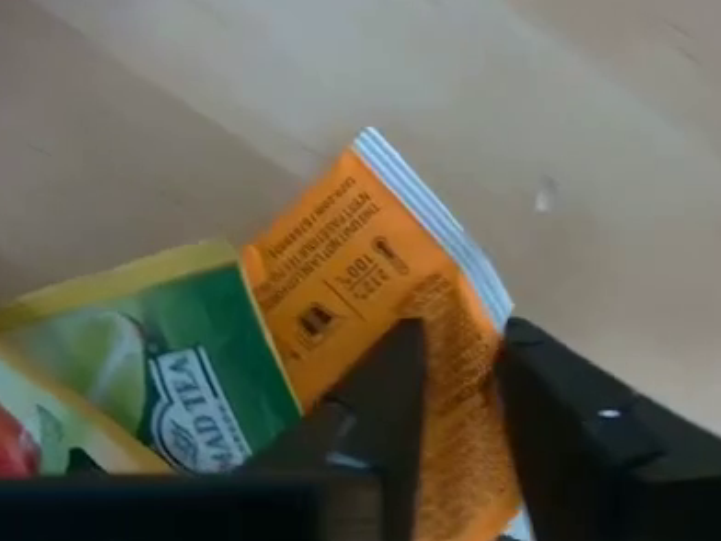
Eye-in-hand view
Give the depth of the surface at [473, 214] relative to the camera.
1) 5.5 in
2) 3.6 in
2
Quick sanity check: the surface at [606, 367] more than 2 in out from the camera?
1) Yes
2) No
1
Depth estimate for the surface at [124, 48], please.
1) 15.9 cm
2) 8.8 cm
2
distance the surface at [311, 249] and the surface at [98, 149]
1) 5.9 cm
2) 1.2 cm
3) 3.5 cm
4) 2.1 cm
3
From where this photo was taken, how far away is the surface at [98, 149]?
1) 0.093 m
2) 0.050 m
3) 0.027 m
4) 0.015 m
1
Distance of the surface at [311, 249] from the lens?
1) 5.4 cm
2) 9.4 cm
2
